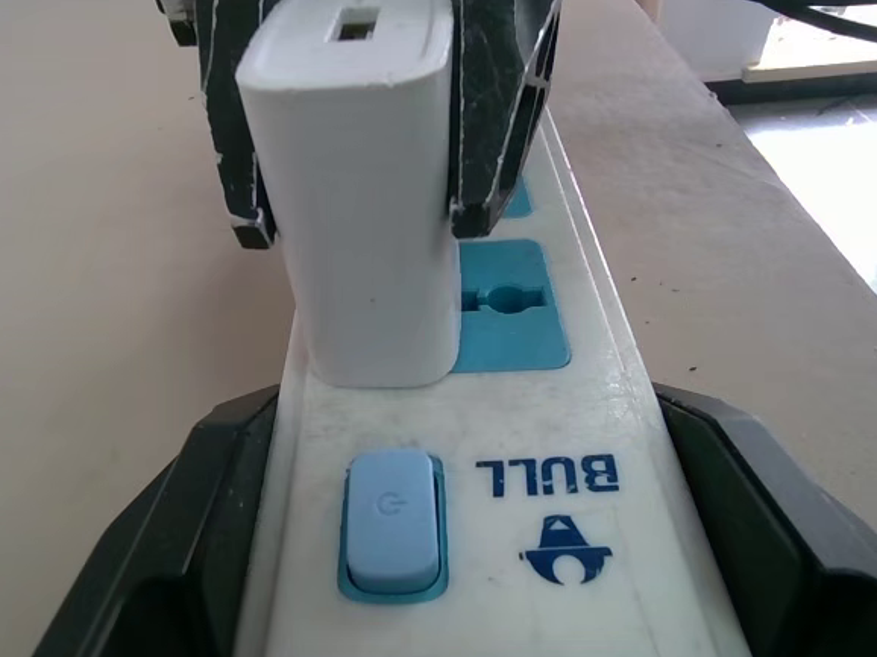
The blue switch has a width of 1.1 cm.
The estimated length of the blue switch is 1.9 cm.
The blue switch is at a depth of 7.4 cm.
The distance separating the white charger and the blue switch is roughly 3.7 cm.
